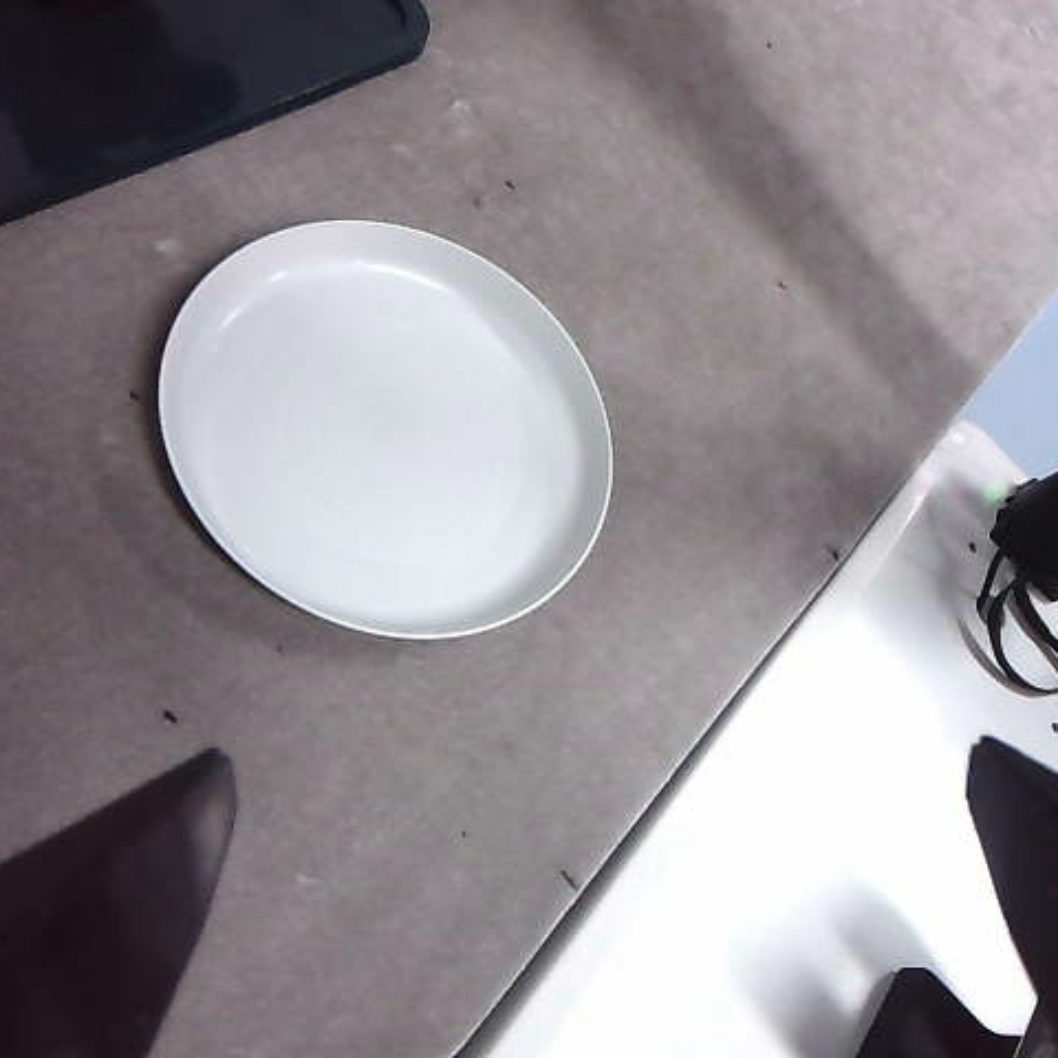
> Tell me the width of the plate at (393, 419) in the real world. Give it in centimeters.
Around 18.8 centimeters across.
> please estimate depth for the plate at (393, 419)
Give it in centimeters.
The camera is 42.3 centimeters from the plate at (393, 419).
